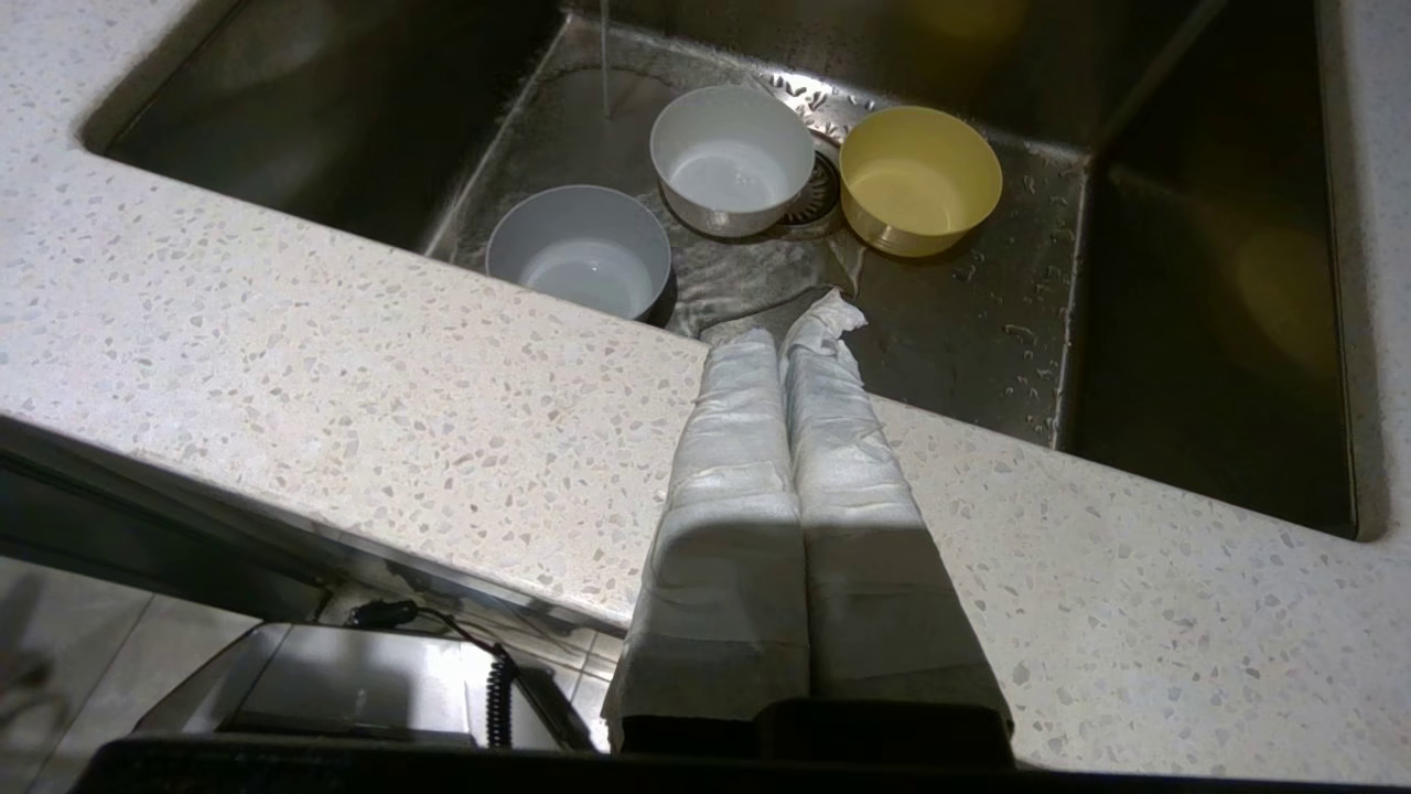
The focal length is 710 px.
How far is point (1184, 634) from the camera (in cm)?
20.9
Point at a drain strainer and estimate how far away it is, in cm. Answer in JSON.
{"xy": [816, 202], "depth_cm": 55.9}
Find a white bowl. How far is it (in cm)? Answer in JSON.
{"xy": [580, 246], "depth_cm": 52.0}
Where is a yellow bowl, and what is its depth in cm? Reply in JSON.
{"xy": [918, 163], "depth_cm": 55.1}
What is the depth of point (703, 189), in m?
0.546
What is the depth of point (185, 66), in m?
0.310
